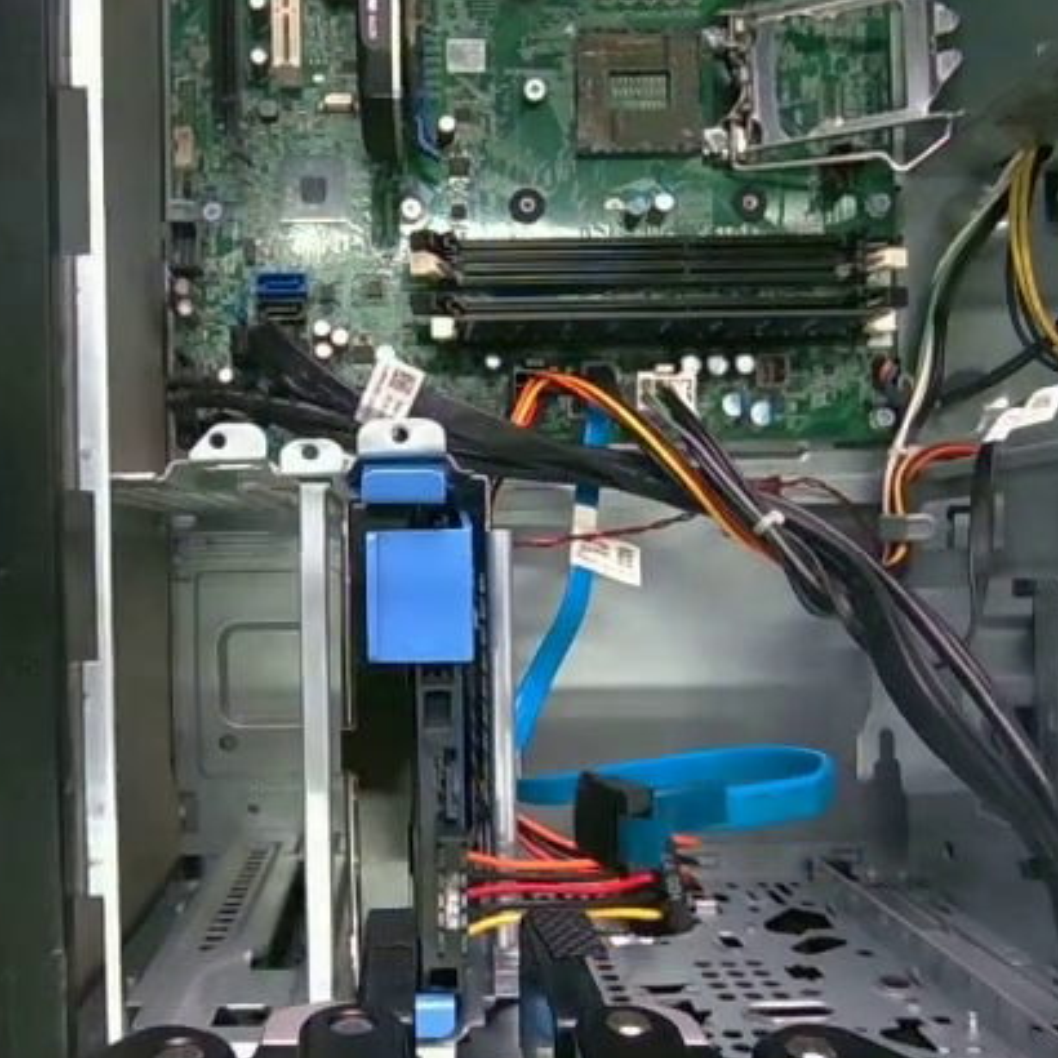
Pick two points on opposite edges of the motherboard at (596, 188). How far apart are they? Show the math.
Real size: about 24.6 cm
Opposite edges: (171, 188), (896, 188)
Size in the image = 896 - 171 = 725 px
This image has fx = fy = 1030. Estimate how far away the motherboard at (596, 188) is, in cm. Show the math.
Distance from the camera = focal length * real size / size in the image = 1030 * 24.6 / 725 = 34.9 cm
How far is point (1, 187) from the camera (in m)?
0.187
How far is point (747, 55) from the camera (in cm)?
34.0
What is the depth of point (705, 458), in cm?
29.5
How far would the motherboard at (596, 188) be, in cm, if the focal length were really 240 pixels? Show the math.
Distance from the camera = focal length * real size / size in the image = 240 * 24.6 / 725 = 8.1 cm
